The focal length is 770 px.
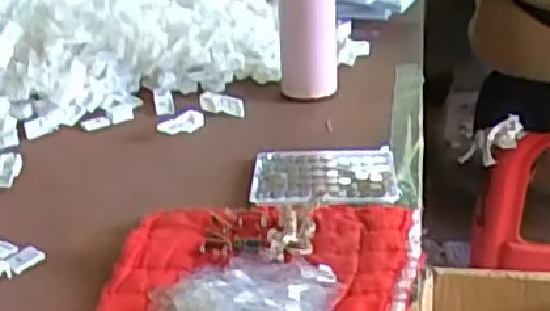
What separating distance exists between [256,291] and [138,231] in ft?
0.417

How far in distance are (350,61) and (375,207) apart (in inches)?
15.69

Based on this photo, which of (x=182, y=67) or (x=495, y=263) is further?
(x=495, y=263)

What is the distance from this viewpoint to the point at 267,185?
0.703m

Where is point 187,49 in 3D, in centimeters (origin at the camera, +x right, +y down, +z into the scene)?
(-10.8, -13.3, 97.4)

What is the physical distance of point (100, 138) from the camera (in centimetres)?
83.9

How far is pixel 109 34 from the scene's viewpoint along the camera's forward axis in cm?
95.1

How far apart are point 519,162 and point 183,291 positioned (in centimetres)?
110.8

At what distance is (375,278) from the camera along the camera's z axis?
1.813 ft

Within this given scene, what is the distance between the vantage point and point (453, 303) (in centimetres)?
93.8

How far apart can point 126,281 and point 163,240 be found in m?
0.050

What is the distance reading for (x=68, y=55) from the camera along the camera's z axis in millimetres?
923

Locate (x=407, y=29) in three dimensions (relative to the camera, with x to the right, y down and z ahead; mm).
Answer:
(200, -189, 1152)

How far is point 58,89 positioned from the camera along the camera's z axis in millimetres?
882

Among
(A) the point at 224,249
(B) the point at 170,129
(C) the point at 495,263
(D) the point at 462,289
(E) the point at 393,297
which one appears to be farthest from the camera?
(C) the point at 495,263

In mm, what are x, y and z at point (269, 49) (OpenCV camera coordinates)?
(-7, -137, 999)

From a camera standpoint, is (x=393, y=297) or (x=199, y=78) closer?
(x=393, y=297)

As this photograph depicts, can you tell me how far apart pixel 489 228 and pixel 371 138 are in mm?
835

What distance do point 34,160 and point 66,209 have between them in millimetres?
90

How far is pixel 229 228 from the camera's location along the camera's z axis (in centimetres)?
62.7

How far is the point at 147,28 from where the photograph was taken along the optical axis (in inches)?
38.40

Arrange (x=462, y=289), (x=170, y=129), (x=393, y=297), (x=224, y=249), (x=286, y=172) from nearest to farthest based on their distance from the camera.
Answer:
(x=393, y=297) < (x=224, y=249) < (x=286, y=172) < (x=170, y=129) < (x=462, y=289)

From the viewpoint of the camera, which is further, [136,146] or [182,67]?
[182,67]
